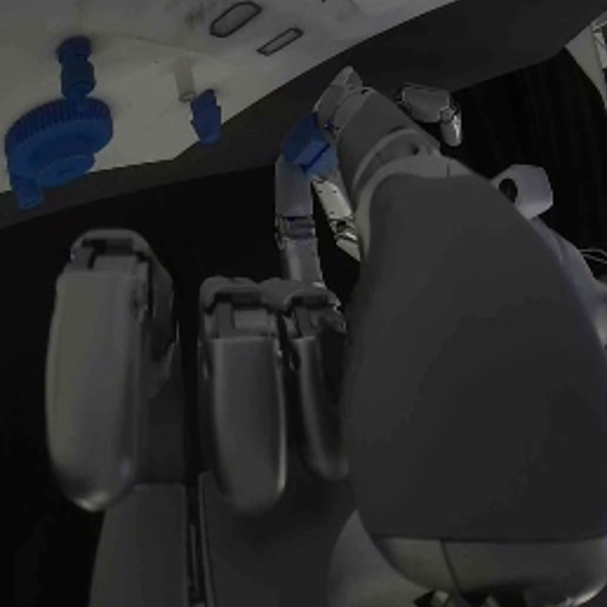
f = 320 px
> Along the viewing direction, how far away is the little blue peg seen at <205, 116>?
About 19.1 centimetres
